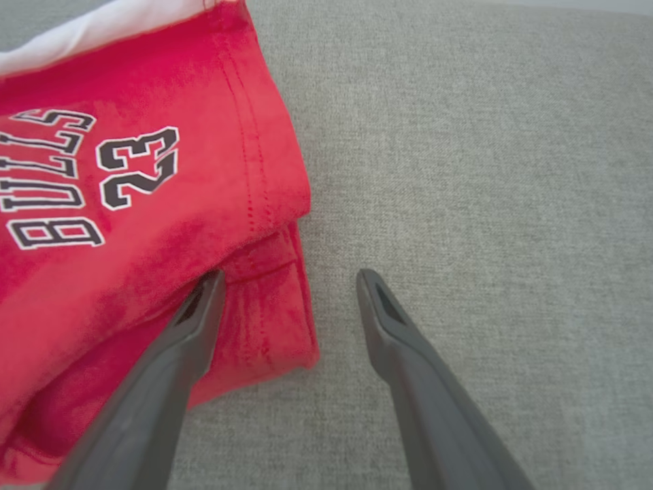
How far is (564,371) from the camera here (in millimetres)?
112

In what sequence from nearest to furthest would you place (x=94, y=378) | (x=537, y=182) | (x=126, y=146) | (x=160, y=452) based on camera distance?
(x=160, y=452), (x=94, y=378), (x=126, y=146), (x=537, y=182)

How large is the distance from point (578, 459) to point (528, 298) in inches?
1.97

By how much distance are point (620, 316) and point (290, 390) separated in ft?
0.382

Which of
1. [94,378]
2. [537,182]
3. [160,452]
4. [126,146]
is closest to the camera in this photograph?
[160,452]

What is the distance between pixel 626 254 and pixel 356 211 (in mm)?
102

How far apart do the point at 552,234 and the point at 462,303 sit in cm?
4.7

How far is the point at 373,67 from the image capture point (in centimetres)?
15.4

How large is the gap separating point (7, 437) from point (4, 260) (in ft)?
0.159

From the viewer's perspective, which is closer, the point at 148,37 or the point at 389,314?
the point at 389,314

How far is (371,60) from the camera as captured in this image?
0.156 m

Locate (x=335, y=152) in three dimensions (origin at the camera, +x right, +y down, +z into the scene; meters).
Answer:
(0.003, -0.036, 0.132)

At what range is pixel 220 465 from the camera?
0.302ft

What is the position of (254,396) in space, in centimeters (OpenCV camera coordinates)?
(-2.2, 4.6, 9.9)

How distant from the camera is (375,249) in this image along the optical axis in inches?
4.68

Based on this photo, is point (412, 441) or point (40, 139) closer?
point (412, 441)

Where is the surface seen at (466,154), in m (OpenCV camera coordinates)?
(0.056, -0.036, 0.139)

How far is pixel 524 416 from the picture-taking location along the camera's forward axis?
0.347ft

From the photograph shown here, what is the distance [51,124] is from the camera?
0.109 meters

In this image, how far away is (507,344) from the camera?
112 mm

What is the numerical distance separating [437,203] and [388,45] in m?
0.089

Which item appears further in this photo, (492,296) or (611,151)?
(611,151)

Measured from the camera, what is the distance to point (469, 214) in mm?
128
